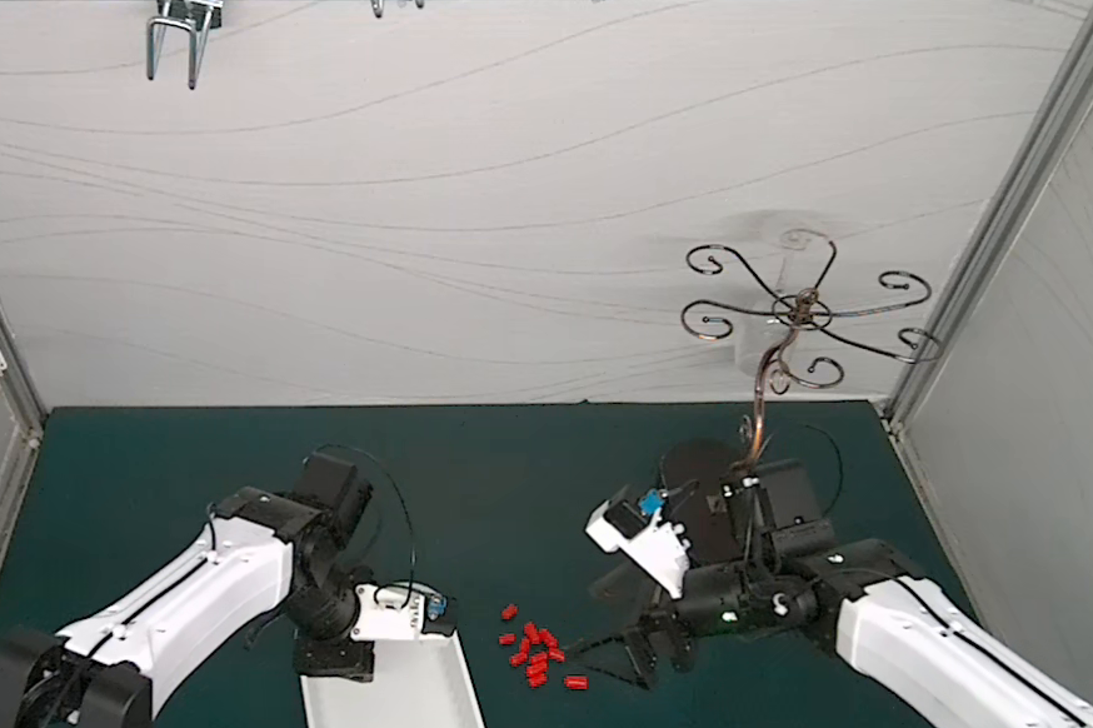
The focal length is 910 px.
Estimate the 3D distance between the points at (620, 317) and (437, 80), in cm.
41.9
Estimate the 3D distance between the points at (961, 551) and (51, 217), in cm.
116.6
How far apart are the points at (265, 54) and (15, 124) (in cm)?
28.4
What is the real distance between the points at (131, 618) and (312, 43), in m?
0.620
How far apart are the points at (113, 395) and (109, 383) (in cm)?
1.8
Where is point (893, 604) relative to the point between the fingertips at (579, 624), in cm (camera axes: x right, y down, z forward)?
16.7, -4.5, -22.8
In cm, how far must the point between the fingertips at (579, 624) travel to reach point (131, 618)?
41.9
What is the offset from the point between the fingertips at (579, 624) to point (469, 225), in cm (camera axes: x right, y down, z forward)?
-9.0, -42.4, 22.8
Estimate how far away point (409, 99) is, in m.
0.936
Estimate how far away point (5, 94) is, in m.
0.916
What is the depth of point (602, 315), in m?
1.193
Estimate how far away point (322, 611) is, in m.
0.770
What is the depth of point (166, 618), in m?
0.547
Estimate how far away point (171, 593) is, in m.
0.568
